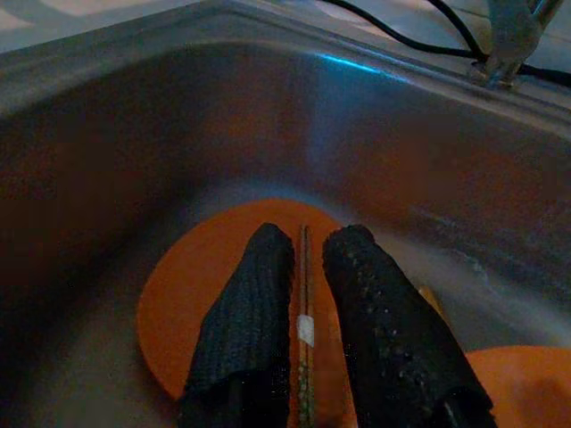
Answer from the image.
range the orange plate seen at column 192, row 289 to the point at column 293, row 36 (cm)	22.5
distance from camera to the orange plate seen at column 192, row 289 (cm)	27.2
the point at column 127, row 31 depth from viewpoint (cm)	23.9
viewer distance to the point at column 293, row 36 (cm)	30.2
